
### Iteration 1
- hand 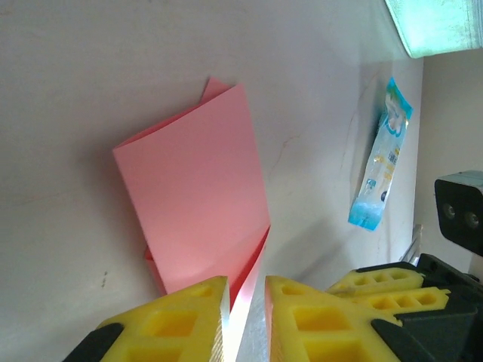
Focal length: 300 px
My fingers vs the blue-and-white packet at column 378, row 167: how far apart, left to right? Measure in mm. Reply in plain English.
It's 157 mm right.

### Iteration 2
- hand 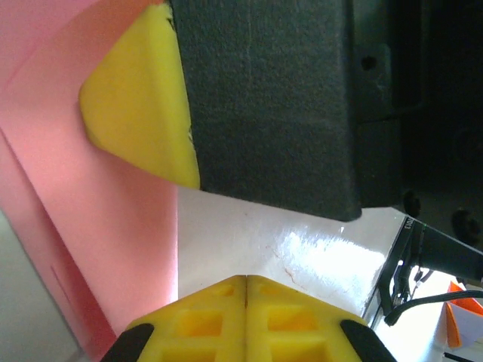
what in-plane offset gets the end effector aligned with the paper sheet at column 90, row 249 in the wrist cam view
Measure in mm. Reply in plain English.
Move 45 mm left and 18 mm up to align with the paper sheet at column 90, row 249.
